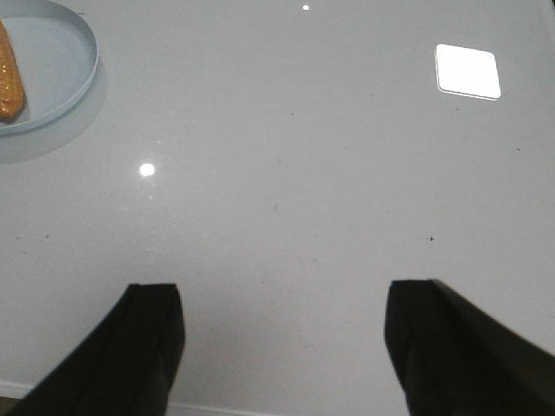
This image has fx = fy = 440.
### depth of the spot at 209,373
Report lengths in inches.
~13.5 inches

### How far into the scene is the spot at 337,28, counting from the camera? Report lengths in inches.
~21.4 inches

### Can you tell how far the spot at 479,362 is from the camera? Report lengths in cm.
~8.1 centimeters

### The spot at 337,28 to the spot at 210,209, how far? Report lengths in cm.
~29.8 centimeters

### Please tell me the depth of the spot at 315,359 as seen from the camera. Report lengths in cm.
~35.7 centimeters

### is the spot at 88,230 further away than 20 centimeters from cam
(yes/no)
yes

